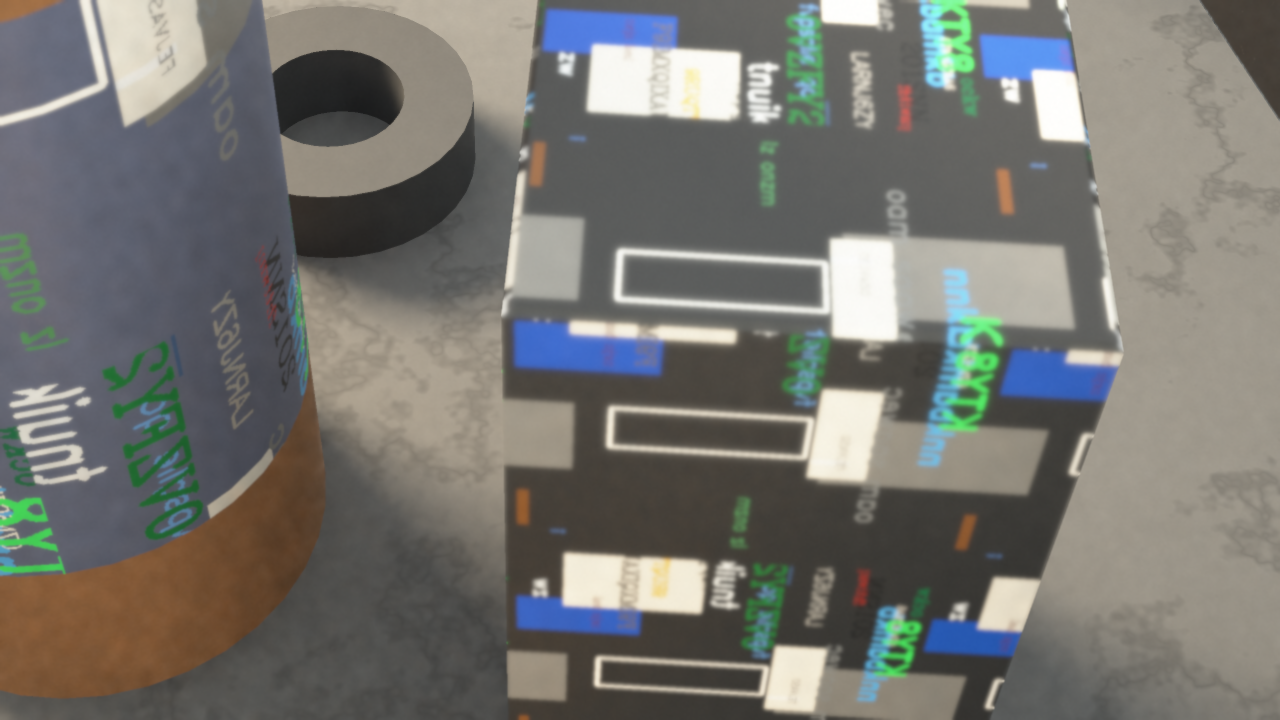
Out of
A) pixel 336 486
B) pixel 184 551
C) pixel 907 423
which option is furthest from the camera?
pixel 336 486

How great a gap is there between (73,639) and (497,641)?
0.253 feet

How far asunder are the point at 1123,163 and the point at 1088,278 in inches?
10.28

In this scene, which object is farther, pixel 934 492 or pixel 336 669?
pixel 336 669

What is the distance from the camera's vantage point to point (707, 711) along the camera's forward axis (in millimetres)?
259

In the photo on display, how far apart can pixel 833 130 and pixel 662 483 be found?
45mm

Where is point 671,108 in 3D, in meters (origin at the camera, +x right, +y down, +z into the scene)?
(0.004, -0.029, 0.220)

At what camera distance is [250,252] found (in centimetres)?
30.2

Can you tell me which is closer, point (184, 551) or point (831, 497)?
point (831, 497)

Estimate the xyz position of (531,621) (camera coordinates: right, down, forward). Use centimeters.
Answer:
(-1.4, 3.3, 24.3)

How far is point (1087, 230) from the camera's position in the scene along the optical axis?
21.0 centimetres

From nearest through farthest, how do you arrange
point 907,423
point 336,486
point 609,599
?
point 907,423, point 609,599, point 336,486

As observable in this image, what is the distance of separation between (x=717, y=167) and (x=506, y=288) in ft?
0.096

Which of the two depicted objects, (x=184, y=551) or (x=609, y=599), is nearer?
(x=609, y=599)

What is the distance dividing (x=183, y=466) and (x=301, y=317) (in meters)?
0.039

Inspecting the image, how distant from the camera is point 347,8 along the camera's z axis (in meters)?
0.450

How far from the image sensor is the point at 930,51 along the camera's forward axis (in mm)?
228

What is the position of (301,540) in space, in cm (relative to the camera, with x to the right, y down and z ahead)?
(-6.4, 3.4, 36.5)

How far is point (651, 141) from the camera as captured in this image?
216mm

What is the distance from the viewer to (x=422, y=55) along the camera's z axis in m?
0.440

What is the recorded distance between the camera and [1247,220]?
0.444m

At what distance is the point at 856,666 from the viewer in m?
0.249

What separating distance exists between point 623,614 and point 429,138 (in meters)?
0.203
